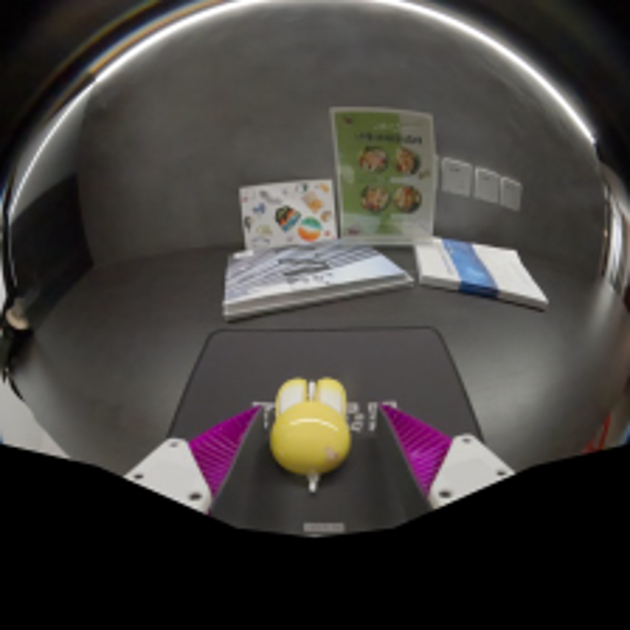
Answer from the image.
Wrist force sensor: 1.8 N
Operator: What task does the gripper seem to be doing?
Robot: It seems to be lining up to pick up the yellow object, or to have just let it go.
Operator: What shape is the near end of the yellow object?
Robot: It is rounded, like a smooth dome.
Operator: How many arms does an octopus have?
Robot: An octopus has eight arms.
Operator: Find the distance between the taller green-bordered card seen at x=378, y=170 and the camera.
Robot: That's 42.6 cm.
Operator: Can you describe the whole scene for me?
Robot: A gripper with purple fingers is over a dark mat on a dark table, with a rounded yellow and white object between the fingers. Further back are stacks of printed material, a white card with colourful pictures and a green sign showing dishes of food. A dark grey wall with white panels on it stands behind them.
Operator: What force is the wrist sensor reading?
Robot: 1.8 N
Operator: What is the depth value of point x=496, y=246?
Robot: Its depth is about 56.1 cm.
